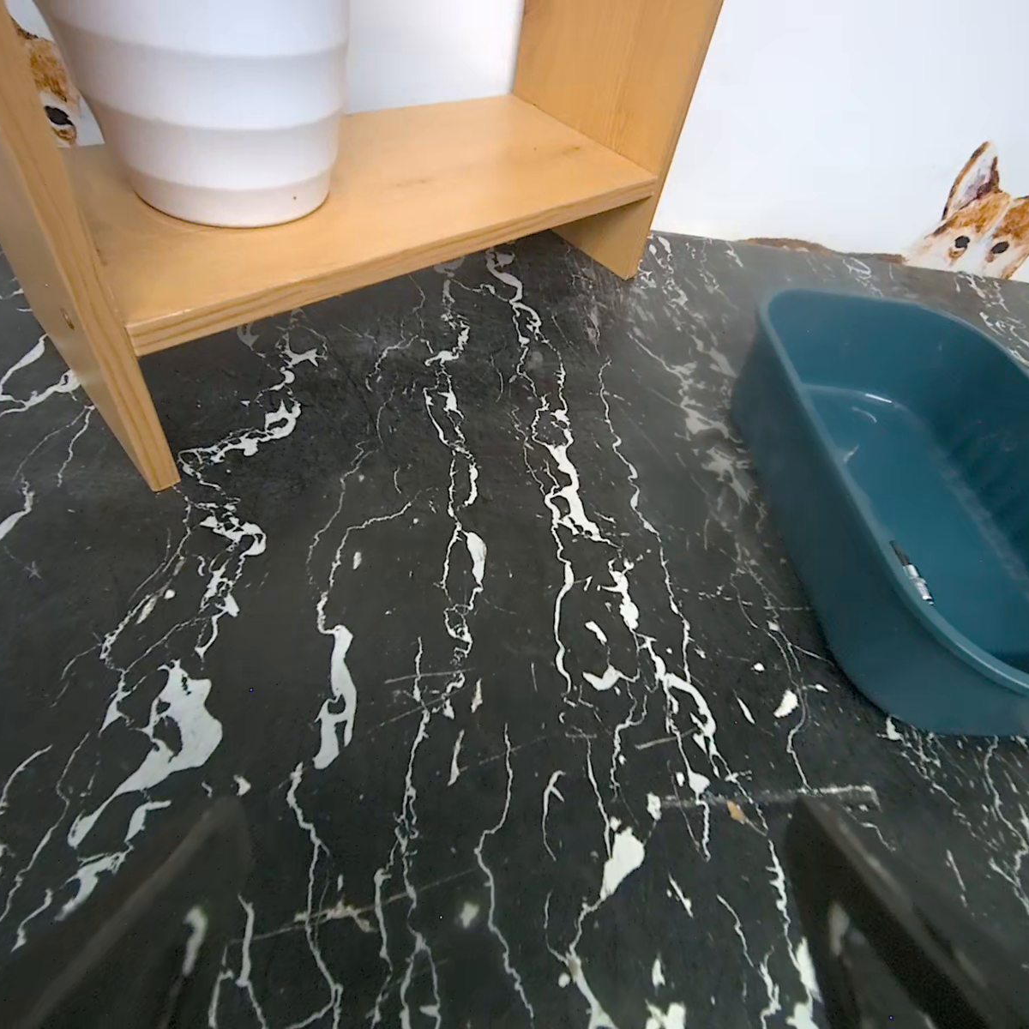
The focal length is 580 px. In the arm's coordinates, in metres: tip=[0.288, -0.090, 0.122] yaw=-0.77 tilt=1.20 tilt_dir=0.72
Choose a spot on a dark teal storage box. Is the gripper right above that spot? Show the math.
Dark teal storage box: pixel (907, 437)
Going straight down, the gripper lands at: (454, 931)
Error right in the image ≈ 0.280 m
Error up in the image ≈ 0.255 m
Image right, in the arm's axes = (cos(yaw), sin(yaw)) = (cos(-0.77), sin(-0.77)) = (0.718, -0.696)
Image up, in the arm's axes = (-sin(yaw), cos(yaw)) = (0.696, 0.718)
Move = error right × image right + error up × image up = 0.280 × (0.718, -0.696) + 0.255 × (0.696, 0.718) = (0.379, -0.012) m
Target = tip + move = (0.288, -0.090) + (0.379, -0.012) = (0.667, -0.102) m
Length of the move = √(0.379² + (-0.012)²) = 0.379 m
Lined up (within 0.02 m)? 0.379 ≥ 0.02, so no
